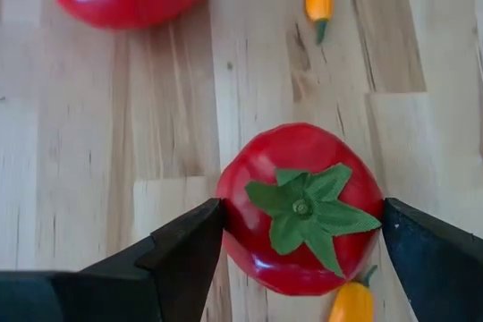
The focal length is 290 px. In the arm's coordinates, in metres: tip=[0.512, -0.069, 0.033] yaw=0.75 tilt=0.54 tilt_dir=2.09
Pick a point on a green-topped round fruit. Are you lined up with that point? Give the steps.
Green-topped round fruit: at (300, 210)
Where the gripper would land: (306, 214)
Offset right in the picture: about -0.006 m
Offset up in the picture: about 0.001 m
Picture right, in the arm's axes = (cos(yaw), sin(yaw)) = (cos(0.75), sin(0.75)) = (0.732, 0.682)
Picture up, in the arm's axes = (-sin(yaw), cos(yaw)) = (-0.682, 0.732)
Move = offset right * picture right + offset up * picture up = -0.006 * (0.732, 0.682) + 0.001 * (-0.682, 0.732) = (-0.005, -0.003) m
Target = tip + move = (0.512, -0.069) + (-0.005, -0.003) = (0.507, -0.072) m
Distance to move = sqrt((-0.005)^2 + (-0.003)^2) = 0.006 m
Lined up (within 0.02 m)? 0.006 < 0.02, so yes
